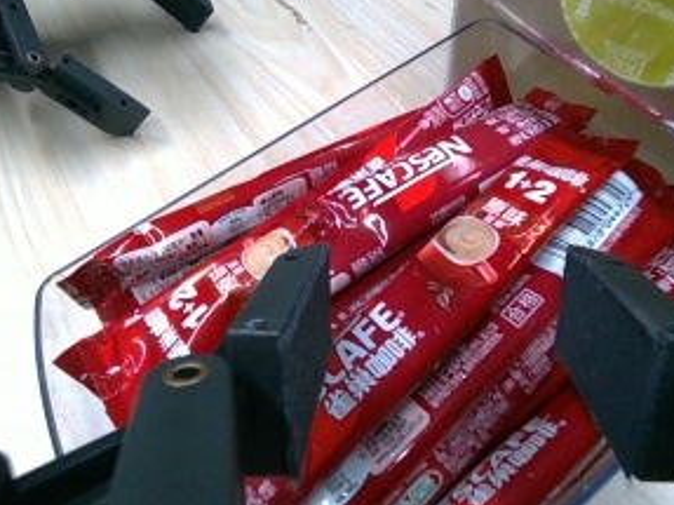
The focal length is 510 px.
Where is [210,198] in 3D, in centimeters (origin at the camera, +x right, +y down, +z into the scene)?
(-3.5, -1.5, 14.7)

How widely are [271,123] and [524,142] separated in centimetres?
15.8

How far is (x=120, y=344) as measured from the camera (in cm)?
12.9

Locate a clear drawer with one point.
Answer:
(85, 268)

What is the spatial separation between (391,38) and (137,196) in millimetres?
176

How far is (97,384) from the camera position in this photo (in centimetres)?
12.7

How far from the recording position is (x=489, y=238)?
117 millimetres

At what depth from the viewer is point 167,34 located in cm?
32.3

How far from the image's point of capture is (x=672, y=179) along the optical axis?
124mm

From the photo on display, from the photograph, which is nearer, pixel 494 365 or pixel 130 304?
pixel 494 365

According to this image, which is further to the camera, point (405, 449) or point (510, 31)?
point (510, 31)

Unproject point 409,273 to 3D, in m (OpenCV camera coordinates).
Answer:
(0.017, 0.005, 0.116)

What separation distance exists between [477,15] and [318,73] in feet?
0.499

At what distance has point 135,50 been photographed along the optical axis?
31.3cm

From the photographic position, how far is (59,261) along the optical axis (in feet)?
0.731

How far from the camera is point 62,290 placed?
14.5 centimetres

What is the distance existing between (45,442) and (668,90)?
207 mm

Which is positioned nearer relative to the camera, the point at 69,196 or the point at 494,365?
the point at 494,365
